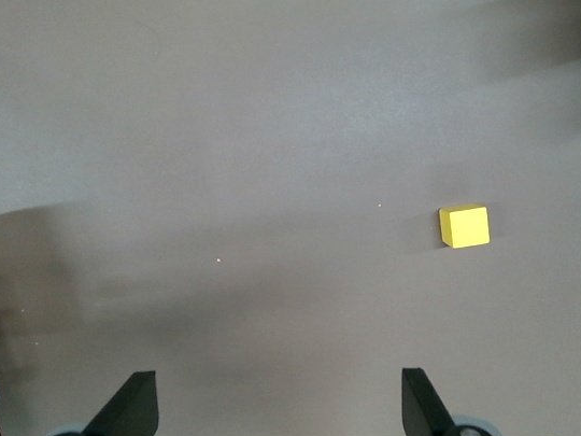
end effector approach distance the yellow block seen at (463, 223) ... 15.3 in
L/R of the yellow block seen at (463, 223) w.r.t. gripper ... Right
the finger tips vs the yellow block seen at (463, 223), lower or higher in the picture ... Lower
